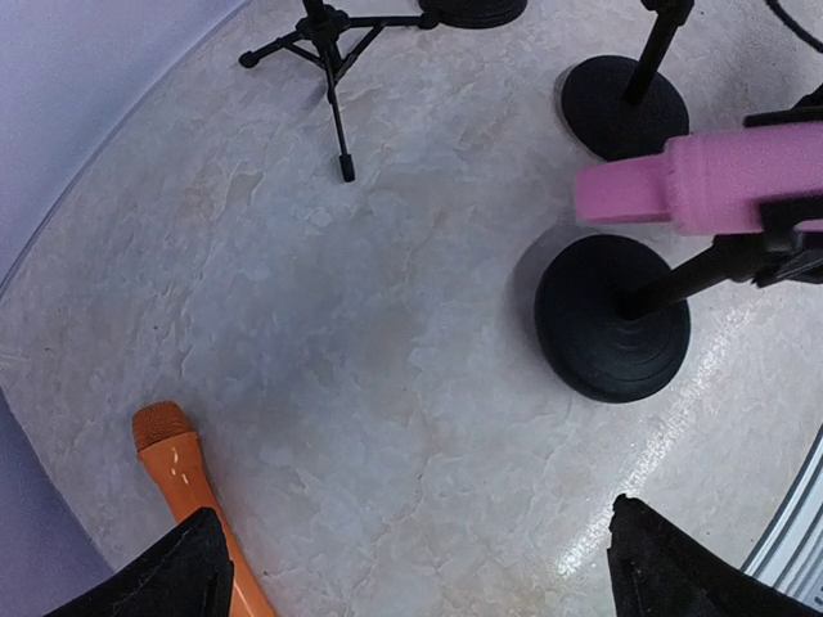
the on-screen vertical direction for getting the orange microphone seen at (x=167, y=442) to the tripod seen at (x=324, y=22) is up
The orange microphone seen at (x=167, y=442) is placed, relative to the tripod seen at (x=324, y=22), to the left in this shot.
